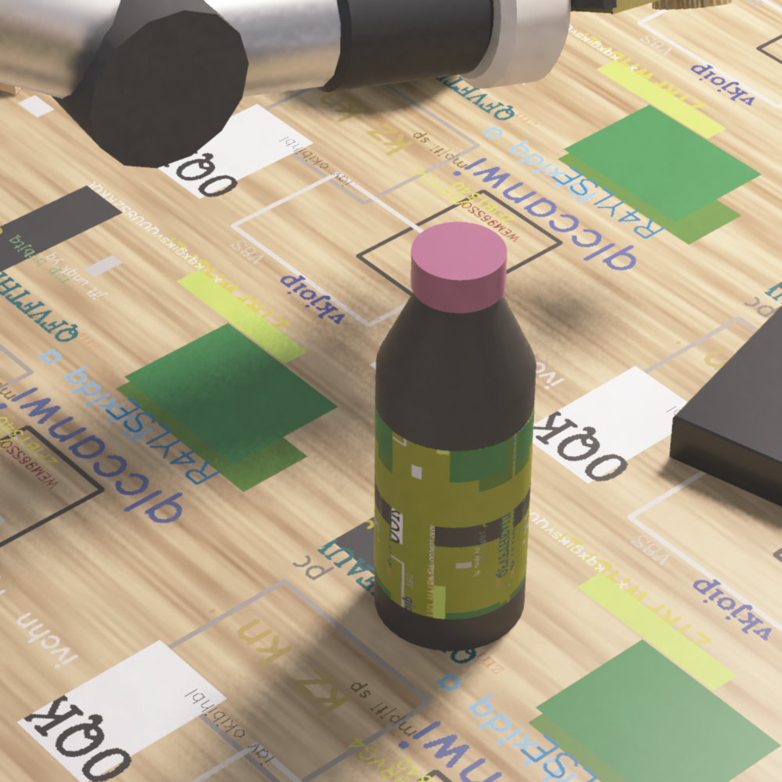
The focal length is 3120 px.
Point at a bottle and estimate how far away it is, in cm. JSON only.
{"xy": [453, 448], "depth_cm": 99.0}
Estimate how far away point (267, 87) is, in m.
1.06
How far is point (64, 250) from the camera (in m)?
1.22
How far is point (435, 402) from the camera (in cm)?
98.1
